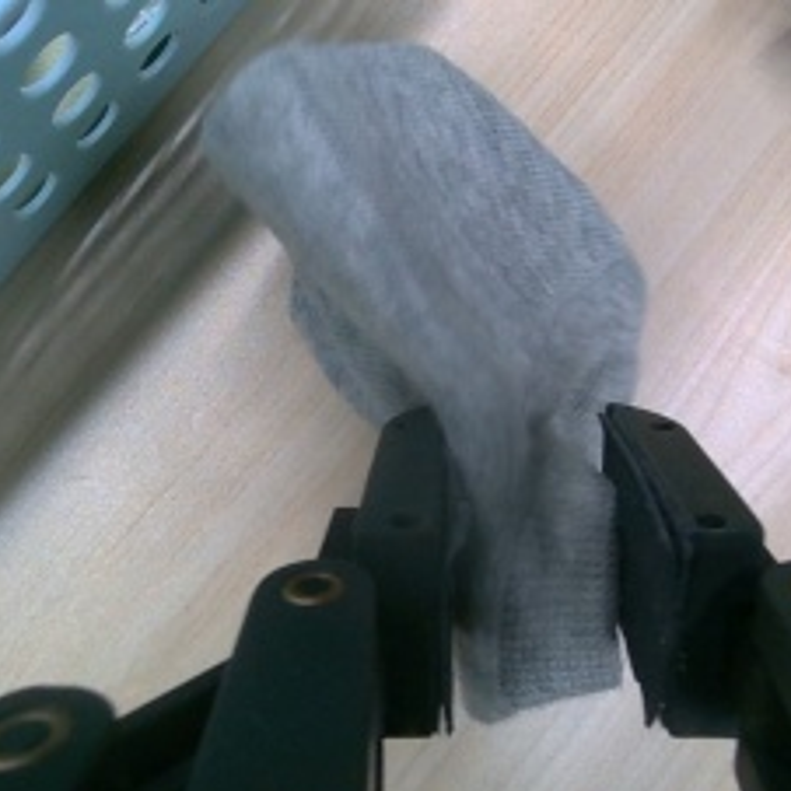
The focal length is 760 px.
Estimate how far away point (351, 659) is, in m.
0.062
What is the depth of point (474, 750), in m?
0.175
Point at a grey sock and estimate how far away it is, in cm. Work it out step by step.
Position in the image: (467, 302)
Opposite edges: (345, 48), (615, 621)
Span in the image = sqrt((615 - 345)**2 + (621 - 48)**2) = 633 px
True span ~ 8.6 cm
Depth = focal length * true span / span in the image = 760 * 8.6 / 633 = 10.3 cm
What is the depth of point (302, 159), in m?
0.100
